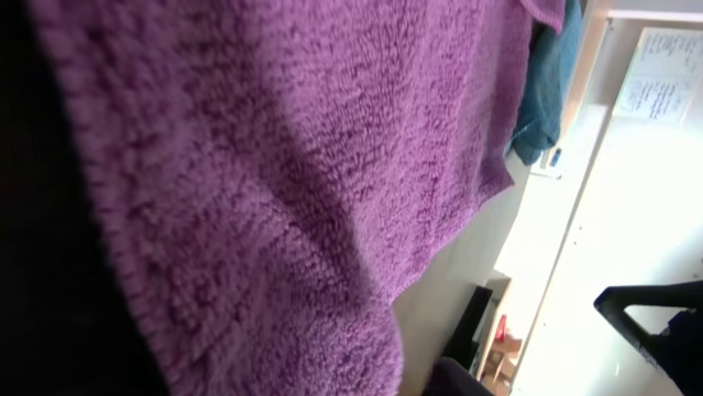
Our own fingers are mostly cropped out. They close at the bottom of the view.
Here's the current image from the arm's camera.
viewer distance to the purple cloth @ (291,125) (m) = 0.08
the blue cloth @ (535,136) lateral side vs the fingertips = right
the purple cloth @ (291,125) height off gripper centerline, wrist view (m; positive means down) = -0.05
